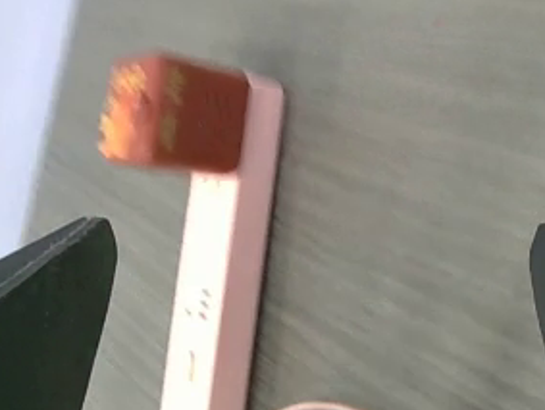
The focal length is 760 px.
A string stretched from the spot at pixel (519, 76) to the spot at pixel (453, 409) would measure 14.5 centimetres.
As for the spot at pixel (293, 170) and the spot at pixel (519, 76), the farther away is the spot at pixel (293, 170).
The spot at pixel (220, 214) lies at a distance from the spot at pixel (228, 283) of about 3.8 centimetres.
In the real scene, the spot at pixel (293, 170) and the spot at pixel (411, 368) are separated by 13.1 centimetres, point to point.
As far as I can tell, the spot at pixel (453, 409) is 32.4 centimetres from the camera.
Looking through the camera, the spot at pixel (74, 358) is about 13.4 centimetres away.
The camera sees the spot at pixel (411, 368) at a depth of 34.3 centimetres.
The spot at pixel (220, 214) has a depth from the camera of 41.7 centimetres.
